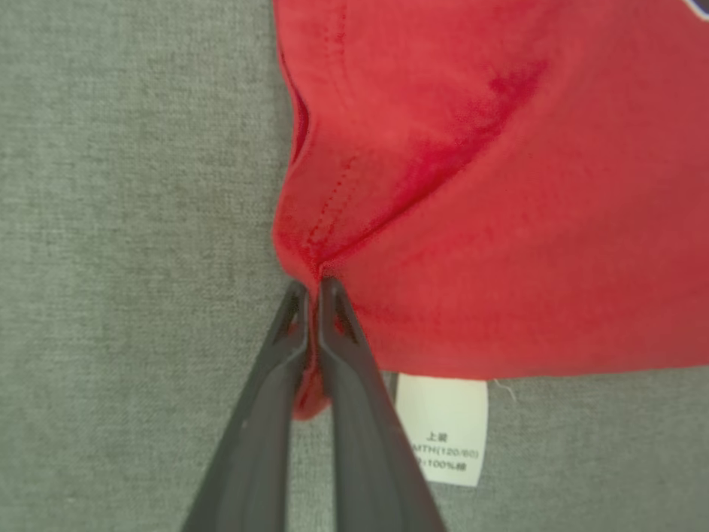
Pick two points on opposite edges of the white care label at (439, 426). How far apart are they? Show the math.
Actual span ≈ 3.0 cm
Endpoints: (435, 483), (443, 378)
Apparent span = sqrt((443 - 435)^2 + (483 - 378)^2) = 105 px
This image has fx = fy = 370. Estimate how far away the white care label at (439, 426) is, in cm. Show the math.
Depth = focal length * actual span / apparent span = 370 * 3.0 / 105 = 10.6 cm
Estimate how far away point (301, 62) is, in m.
0.091
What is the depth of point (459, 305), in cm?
10.1
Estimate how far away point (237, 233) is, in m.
0.093
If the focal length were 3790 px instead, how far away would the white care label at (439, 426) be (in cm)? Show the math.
Depth = focal length * actual span / apparent span = 3790 * 3.0 / 105 = 108.3 cm
